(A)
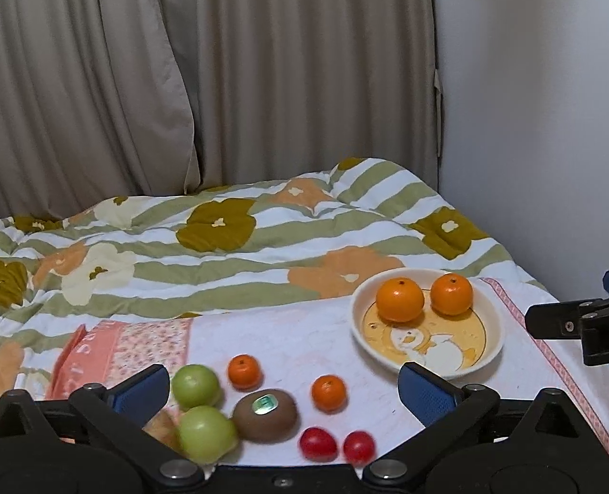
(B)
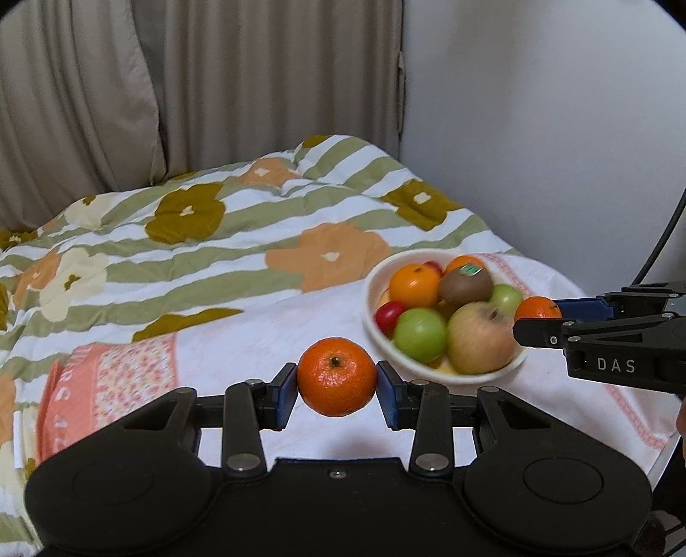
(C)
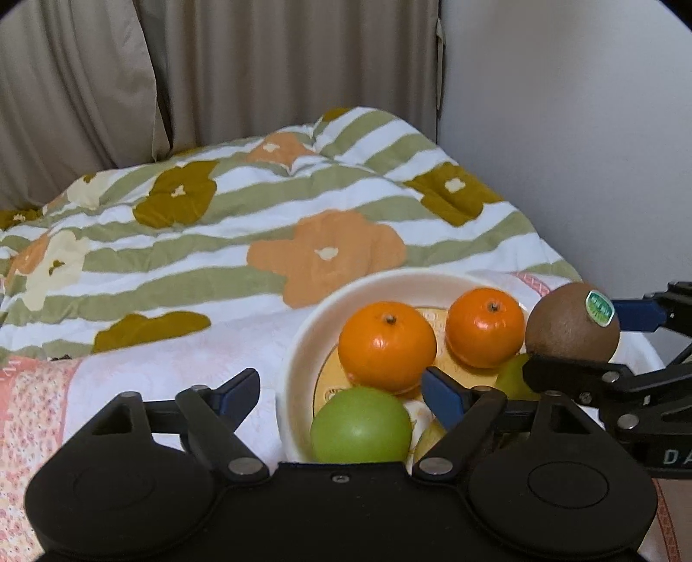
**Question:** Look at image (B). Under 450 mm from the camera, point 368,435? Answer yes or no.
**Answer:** yes

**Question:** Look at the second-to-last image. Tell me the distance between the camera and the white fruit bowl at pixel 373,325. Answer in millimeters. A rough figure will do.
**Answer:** 313

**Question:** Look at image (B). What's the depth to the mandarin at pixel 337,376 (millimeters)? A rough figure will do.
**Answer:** 134

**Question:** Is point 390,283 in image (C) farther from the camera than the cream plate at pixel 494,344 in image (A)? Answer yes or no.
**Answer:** no

